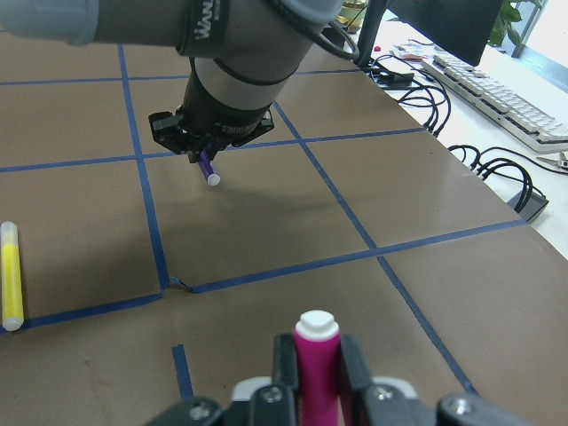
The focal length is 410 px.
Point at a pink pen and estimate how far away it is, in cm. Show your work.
Location: (316, 335)
Edges: (298, 368), (338, 368)
Span in the image = 338 - 298 = 40 px
Physical span ≈ 1.3 cm
Depth = focal length × physical span / span in the image = 410 × 1.3 / 40 = 13.3 cm
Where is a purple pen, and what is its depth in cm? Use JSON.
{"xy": [204, 161], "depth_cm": 49.4}
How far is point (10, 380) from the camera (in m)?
0.33
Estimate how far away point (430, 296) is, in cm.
44.3
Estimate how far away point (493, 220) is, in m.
0.56
